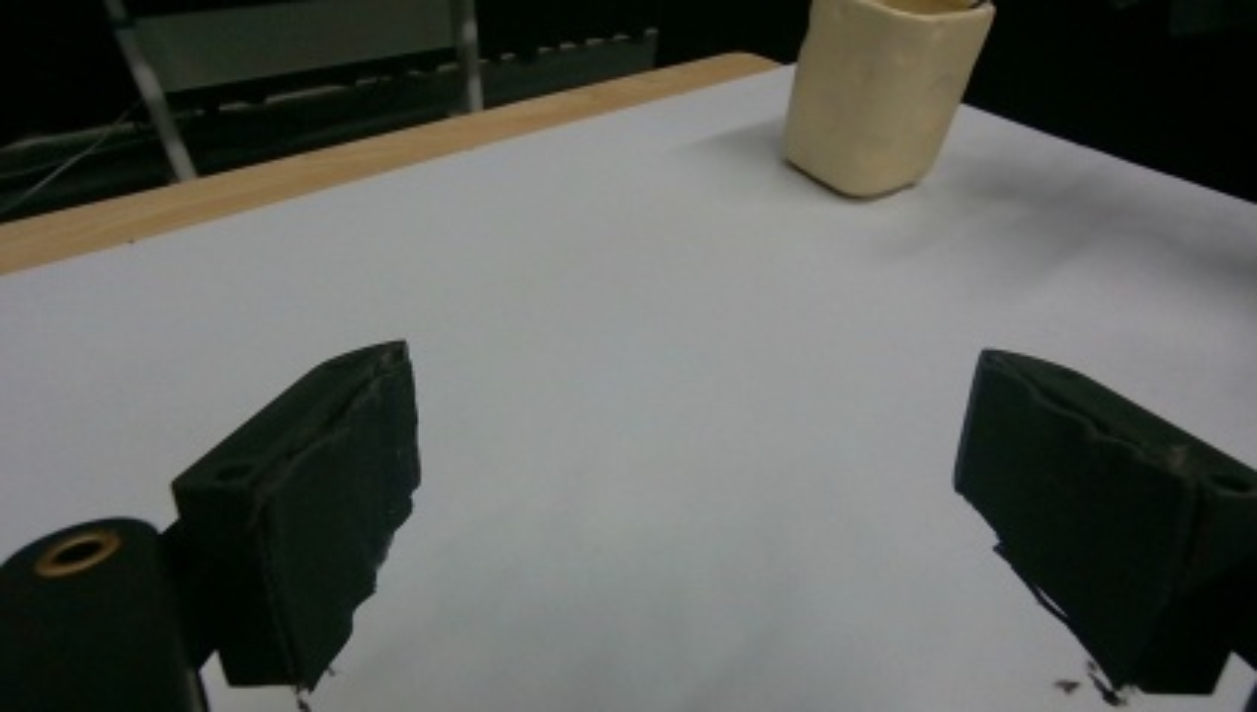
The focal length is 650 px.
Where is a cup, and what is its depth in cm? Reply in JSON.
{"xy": [884, 93], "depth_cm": 36.5}
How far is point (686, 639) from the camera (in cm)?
19.4
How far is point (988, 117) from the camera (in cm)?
55.2
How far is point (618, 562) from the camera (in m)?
0.212
